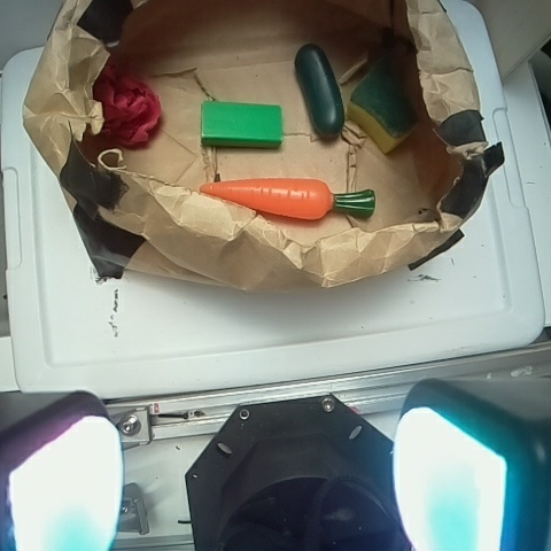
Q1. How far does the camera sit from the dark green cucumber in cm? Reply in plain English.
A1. Approximately 28.2 centimetres.

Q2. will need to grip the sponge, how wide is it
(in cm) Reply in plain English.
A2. 5.3 centimetres

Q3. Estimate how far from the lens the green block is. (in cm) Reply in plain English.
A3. Somewhere near 28.3 centimetres.

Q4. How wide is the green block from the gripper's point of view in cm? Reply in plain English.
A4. It's about 3.3 centimetres across.

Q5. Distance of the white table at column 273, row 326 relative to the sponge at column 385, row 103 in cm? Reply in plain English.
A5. About 18.1 centimetres, straight-line.

